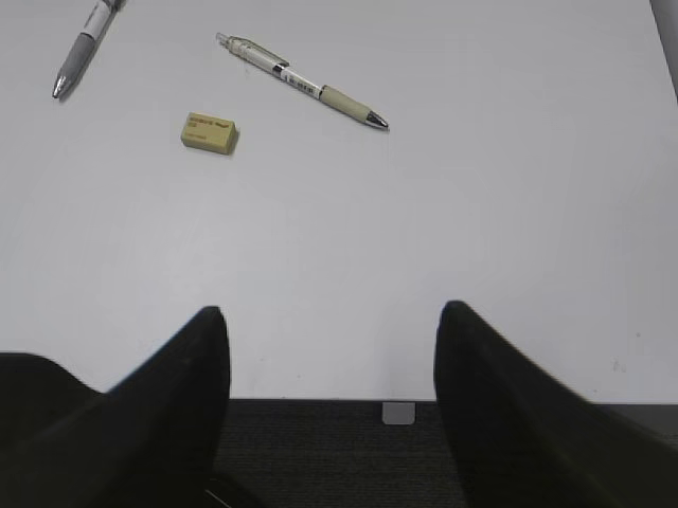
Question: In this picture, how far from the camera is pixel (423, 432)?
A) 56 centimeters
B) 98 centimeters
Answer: B) 98 centimeters

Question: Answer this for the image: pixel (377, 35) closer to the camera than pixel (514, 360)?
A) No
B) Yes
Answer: A) No

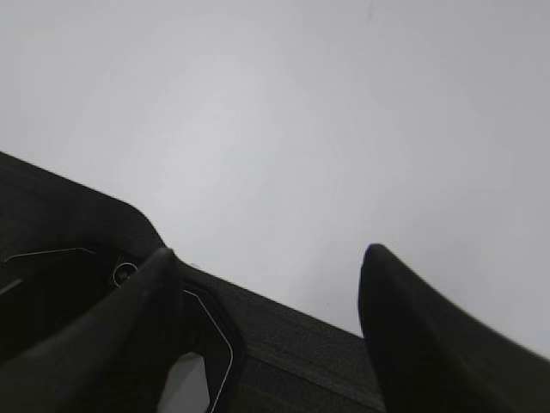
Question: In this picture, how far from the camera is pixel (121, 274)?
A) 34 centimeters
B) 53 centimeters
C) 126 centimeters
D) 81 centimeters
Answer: D) 81 centimeters

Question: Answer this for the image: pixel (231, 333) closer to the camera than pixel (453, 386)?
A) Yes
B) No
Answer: B) No

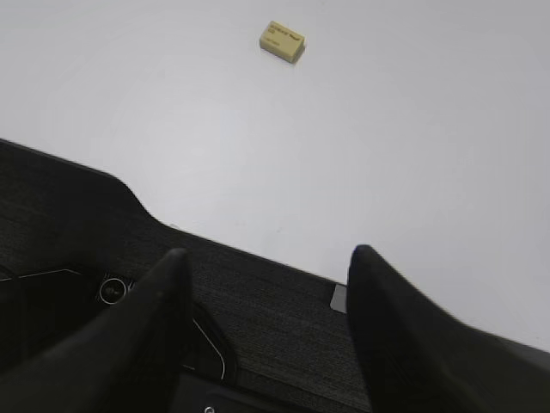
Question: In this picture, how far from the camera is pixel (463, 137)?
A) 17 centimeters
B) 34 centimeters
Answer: B) 34 centimeters

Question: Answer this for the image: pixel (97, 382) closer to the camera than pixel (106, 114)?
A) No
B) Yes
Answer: B) Yes

